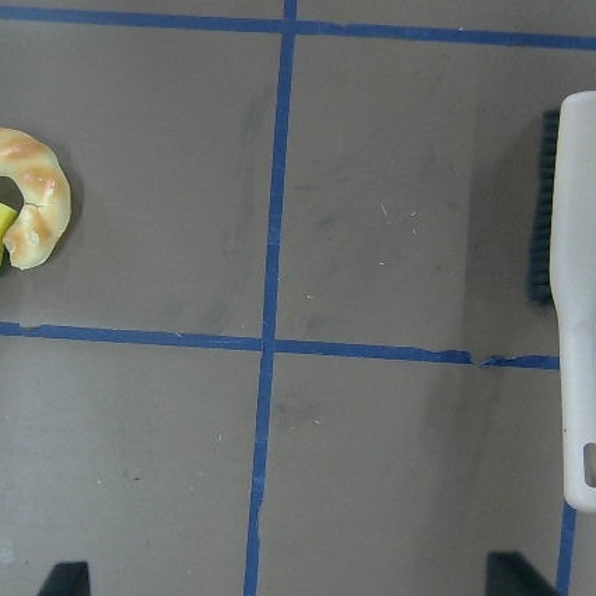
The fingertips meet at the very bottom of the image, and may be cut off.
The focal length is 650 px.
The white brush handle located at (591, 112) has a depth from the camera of 43.2 cm.
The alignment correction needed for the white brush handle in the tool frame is 22.3 cm to the right and 17.9 cm up.
